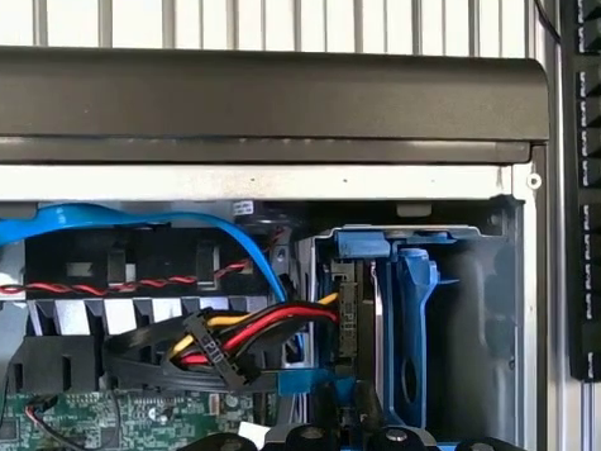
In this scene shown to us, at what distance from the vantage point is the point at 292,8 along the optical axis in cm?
33.7

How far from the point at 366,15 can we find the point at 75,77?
0.24 m

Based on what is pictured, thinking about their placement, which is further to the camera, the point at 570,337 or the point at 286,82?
the point at 570,337

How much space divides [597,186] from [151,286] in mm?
279

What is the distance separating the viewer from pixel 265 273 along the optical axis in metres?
0.21

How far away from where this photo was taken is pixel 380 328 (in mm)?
175

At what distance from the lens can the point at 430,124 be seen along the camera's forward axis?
15.8 centimetres

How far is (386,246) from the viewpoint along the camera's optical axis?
165 millimetres

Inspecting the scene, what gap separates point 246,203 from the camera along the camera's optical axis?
18.0 centimetres

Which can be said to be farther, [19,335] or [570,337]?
[570,337]

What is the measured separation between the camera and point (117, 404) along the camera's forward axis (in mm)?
279

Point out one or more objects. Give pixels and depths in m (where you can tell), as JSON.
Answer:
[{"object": "blue cable", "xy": [103, 222]}, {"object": "disk", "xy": [366, 333], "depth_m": 0.172}]

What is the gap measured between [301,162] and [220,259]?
7.7 cm

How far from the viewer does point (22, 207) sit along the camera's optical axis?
0.15m

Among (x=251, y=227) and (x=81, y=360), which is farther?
(x=81, y=360)

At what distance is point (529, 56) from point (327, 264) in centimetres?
25.8

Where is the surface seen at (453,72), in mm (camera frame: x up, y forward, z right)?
(49, 163, 49)

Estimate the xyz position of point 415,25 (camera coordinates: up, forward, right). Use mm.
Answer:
(133, 342, 77)
